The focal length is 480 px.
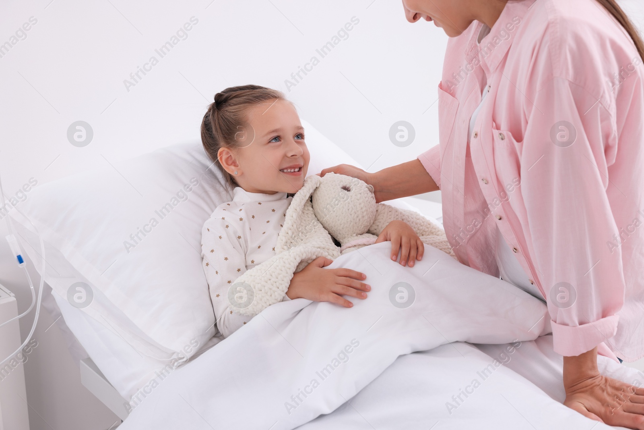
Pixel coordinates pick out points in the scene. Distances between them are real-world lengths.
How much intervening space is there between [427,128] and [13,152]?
1.80 m

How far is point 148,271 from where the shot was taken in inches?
41.4

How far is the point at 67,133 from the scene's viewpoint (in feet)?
4.54

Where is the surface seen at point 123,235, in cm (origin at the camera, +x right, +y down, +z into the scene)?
(-45, 5, 109)

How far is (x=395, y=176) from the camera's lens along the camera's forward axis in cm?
132

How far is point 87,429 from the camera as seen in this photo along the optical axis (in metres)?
1.56

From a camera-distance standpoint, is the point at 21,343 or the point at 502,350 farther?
the point at 21,343

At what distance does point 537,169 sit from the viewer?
76cm

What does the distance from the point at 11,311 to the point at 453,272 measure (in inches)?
42.1

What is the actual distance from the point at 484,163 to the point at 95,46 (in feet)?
3.81

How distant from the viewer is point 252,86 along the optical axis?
134cm

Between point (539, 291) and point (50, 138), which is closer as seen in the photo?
point (539, 291)

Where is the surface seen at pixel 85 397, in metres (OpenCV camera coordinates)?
(-0.75, 0.58, 1.52)

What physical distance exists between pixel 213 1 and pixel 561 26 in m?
1.26

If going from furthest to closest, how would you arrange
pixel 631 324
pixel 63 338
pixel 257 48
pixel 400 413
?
pixel 257 48 > pixel 63 338 > pixel 631 324 > pixel 400 413

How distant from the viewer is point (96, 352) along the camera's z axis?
43.6 inches

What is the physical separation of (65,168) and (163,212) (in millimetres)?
460

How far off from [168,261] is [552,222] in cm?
79

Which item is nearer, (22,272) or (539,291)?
(539,291)

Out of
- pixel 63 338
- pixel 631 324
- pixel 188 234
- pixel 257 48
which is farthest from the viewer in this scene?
pixel 257 48

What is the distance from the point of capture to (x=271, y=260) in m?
1.06

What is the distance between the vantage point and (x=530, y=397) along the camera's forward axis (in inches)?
29.1

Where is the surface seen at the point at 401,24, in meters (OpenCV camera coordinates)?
(0.37, -0.88, 2.20)
